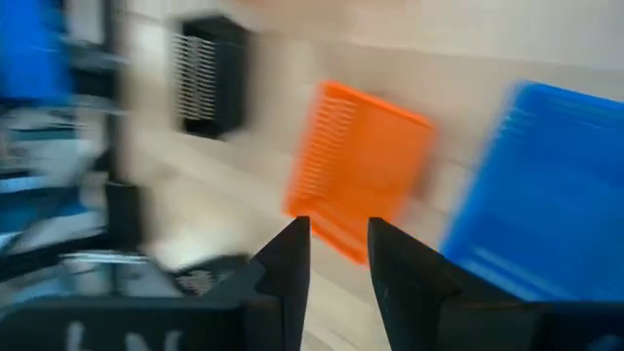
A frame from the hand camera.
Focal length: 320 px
Operator: For the blue basket located at x=536, y=237 to reach the black basket located at x=211, y=39, which depth direction relative to the camera is needed: farther or closer?
[A] farther [B] closer
Robot: [A]
Operator: If you use the black basket located at x=211, y=39 as a reference, is the blue basket located at x=536, y=237 on the left or the right in the photo?
[A] left [B] right
Robot: [B]
Operator: Which vertical direction in the frame moves the gripper toward the blue basket located at x=536, y=237?
[A] up [B] down
Robot: [B]
Operator: The blue basket located at x=536, y=237 is the goal: which vertical direction on screen gets the black basket located at x=211, y=39 there?
[A] up [B] down
Robot: [B]
